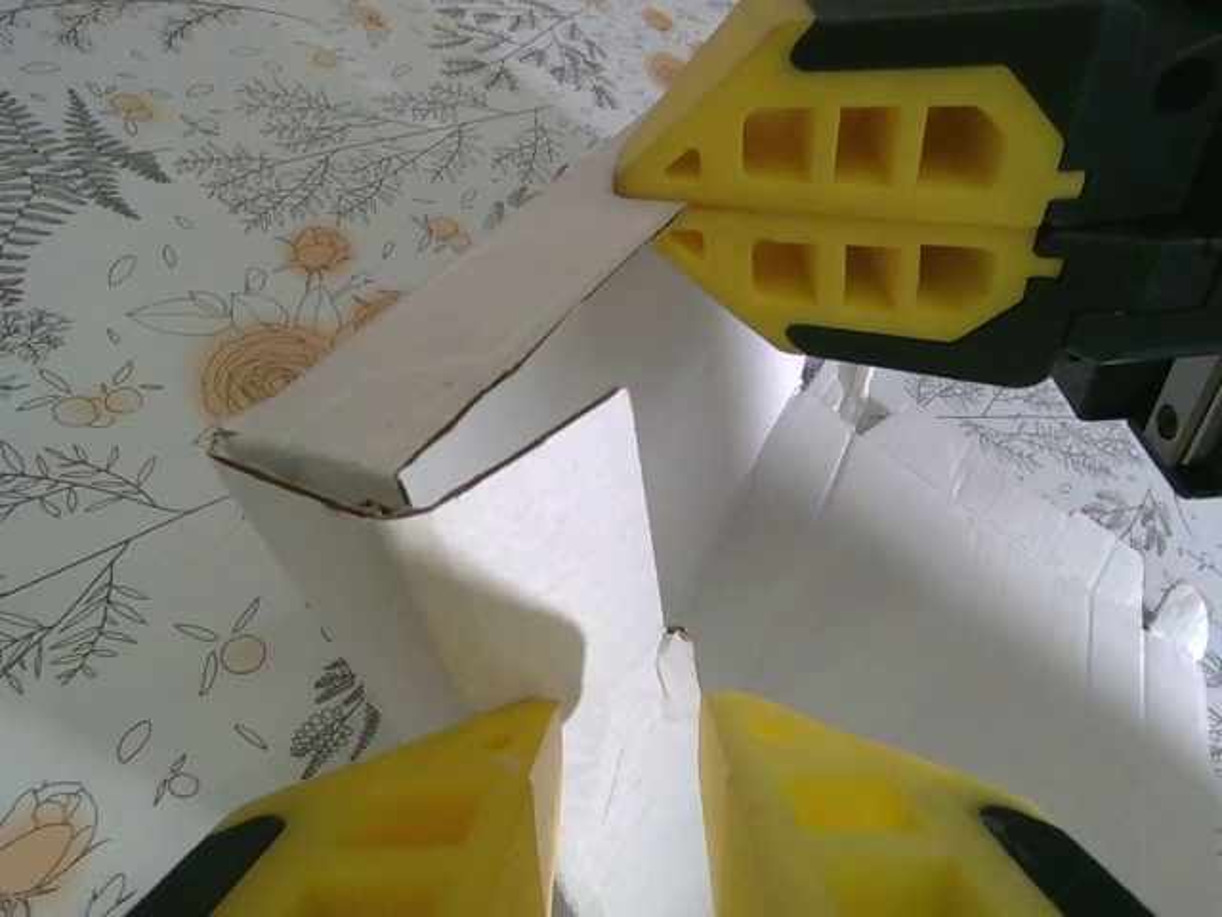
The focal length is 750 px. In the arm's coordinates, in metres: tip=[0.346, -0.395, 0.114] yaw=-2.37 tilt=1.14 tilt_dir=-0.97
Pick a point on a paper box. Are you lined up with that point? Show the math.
Paper box: pixel (558, 463)
Spot straight below the gripper: (485, 860)
Gap right in the picture ≈ -0.019 m (measured parallel to the ground, though from here the point appears right of the landing spot)
Gap up in the picture ≈ 0.018 m
Picture right, in the arm's axes = (cos(yaw), sin(yaw)) = (cos(-2.37), sin(-2.37)) = (-0.717, -0.697)
Picture up, in the arm's axes = (-sin(yaw), cos(yaw)) = (0.697, -0.717)
Move = gap right * picture right + gap up * picture up = -0.019 * (-0.717, -0.697) + 0.018 * (0.697, -0.717) = (0.026, 0.000) m
Goal = tip + move = (0.346, -0.395) + (0.026, 0.000) = (0.372, -0.395) m
Length of the move = sqrt(0.026^2 + 0.000^2) = 0.026 m
Lined up (within 0.02 m)? 0.026 >= 0.02, so no
